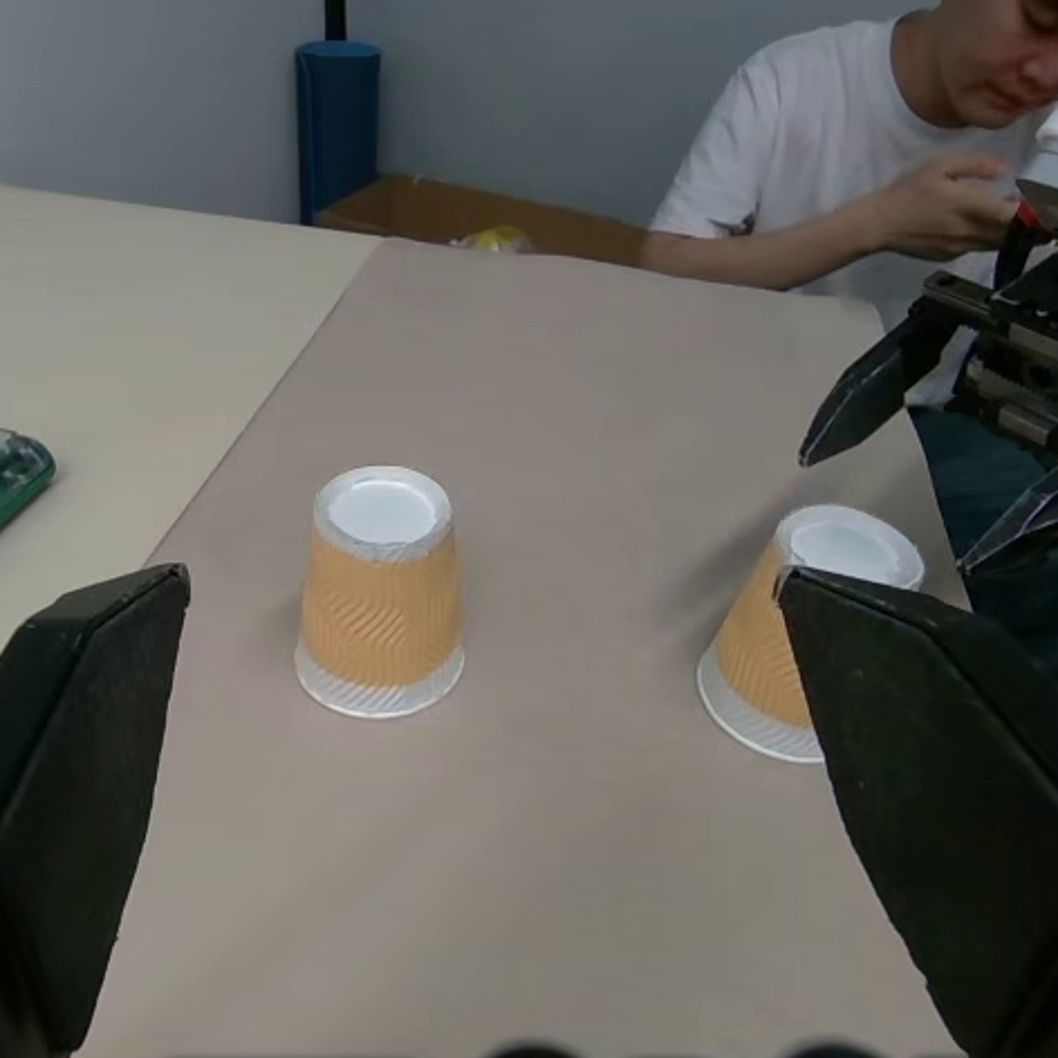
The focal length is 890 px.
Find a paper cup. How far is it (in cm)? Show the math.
Location: (377, 651)
Endpoints: (379, 467), (379, 716)
Size in pixels = 716 - 467 = 249 px
Physical size ≈ 10.1 cm
Distance = focal length * physical size / size in pixels = 890 * 10.1 / 249 = 36.1 cm
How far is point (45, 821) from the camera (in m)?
0.065
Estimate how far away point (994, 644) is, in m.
0.074
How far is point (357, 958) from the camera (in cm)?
28.9
